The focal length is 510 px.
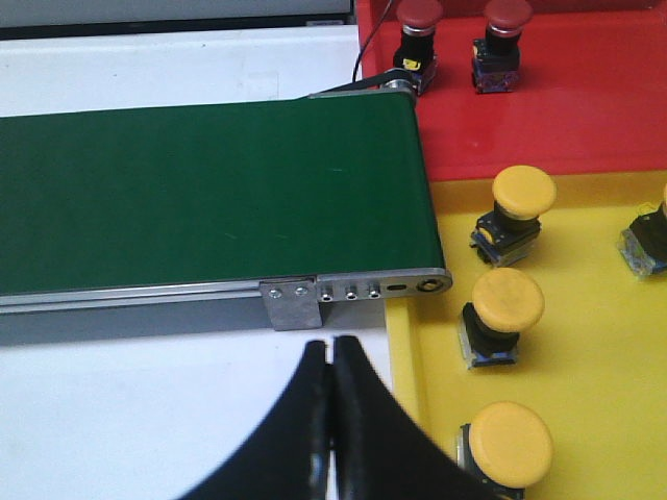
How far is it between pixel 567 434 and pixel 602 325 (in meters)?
0.081

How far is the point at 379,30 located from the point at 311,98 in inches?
7.59

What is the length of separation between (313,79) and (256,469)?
18.37 inches

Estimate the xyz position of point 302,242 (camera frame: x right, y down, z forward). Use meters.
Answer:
(-0.017, 0.003, 0.313)

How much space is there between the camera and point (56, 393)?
1.117 feet

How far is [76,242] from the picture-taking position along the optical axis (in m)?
0.319

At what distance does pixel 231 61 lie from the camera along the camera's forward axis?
51.5 cm

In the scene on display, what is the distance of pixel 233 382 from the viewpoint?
0.340 metres

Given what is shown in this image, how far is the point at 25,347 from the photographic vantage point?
1.177ft

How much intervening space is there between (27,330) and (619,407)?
39.6cm

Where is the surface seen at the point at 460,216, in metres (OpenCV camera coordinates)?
(0.101, -0.017, 0.400)

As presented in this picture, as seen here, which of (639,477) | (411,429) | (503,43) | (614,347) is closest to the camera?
(411,429)

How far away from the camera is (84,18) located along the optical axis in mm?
538

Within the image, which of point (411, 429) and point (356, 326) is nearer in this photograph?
point (411, 429)

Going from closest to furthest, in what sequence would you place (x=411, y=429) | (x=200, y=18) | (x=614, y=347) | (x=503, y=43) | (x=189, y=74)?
1. (x=411, y=429)
2. (x=614, y=347)
3. (x=503, y=43)
4. (x=189, y=74)
5. (x=200, y=18)

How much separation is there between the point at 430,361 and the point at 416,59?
0.258m

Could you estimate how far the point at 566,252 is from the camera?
1.243 feet

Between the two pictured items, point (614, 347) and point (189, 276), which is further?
point (614, 347)

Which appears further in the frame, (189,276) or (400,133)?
(400,133)

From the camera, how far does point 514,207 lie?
1.027 ft

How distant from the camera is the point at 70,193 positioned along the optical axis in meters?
0.340

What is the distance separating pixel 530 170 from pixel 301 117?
6.29 inches

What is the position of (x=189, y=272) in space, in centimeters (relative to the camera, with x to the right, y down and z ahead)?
(-8.4, 2.0, 30.5)
